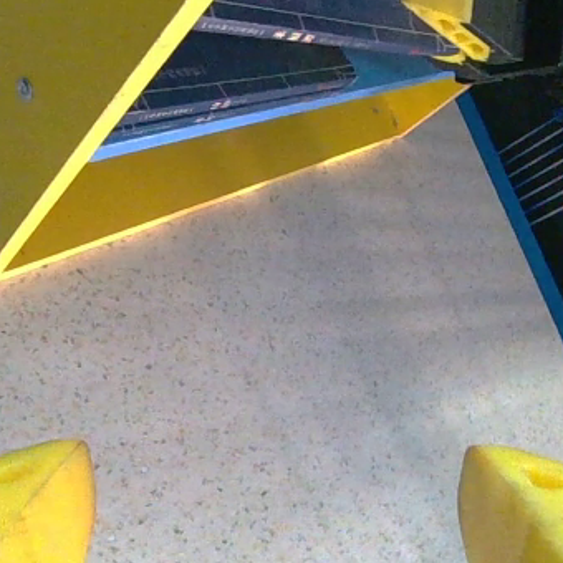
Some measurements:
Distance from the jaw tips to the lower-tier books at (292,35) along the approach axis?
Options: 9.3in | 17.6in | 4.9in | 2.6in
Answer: 9.3in
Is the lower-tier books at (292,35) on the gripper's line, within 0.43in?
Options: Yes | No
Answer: No
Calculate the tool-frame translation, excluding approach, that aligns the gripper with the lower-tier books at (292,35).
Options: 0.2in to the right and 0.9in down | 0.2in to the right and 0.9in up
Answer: 0.2in to the right and 0.9in up
